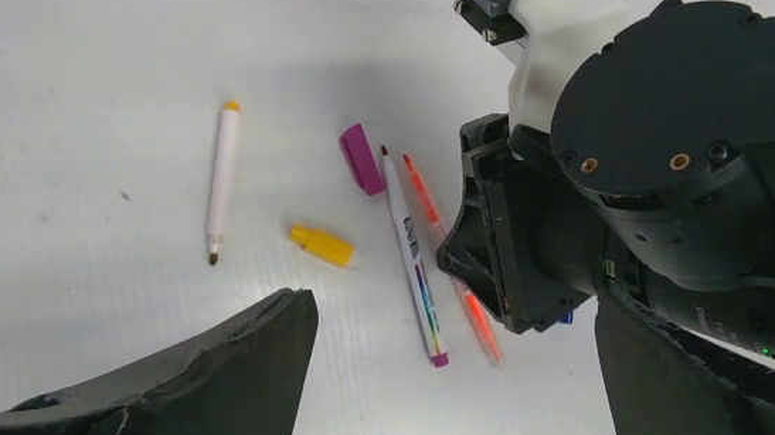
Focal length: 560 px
**Question:** How far are the pincers' tips from the purple pen at <411, 257>?
**Answer:** 18.4 cm

**Question:** How far are the pincers' tips from the yellow cap at <325, 247>?
**Answer:** 16.9 cm

**Question:** How far are the pincers' tips from the purple cap at <361, 159>?
**Answer:** 19.1 cm

